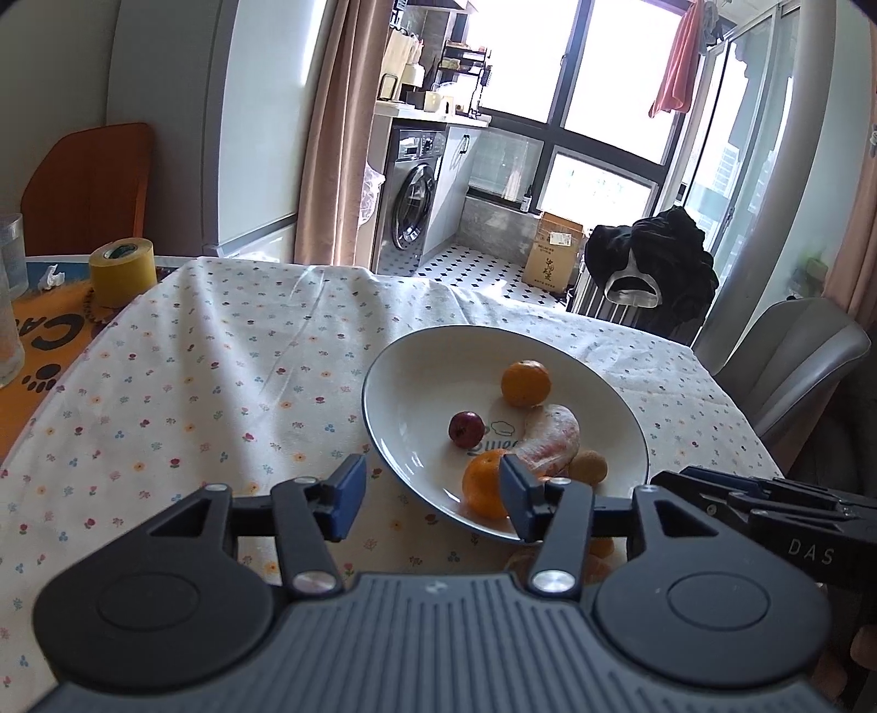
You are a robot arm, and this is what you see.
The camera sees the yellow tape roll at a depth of 32 centimeters.
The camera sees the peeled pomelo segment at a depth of 27 centimeters.
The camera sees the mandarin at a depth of 31 centimeters.
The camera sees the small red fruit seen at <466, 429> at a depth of 27 centimeters.
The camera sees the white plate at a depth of 32 centimeters.
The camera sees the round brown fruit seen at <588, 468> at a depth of 26 centimeters.
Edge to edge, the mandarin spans 4 centimeters.
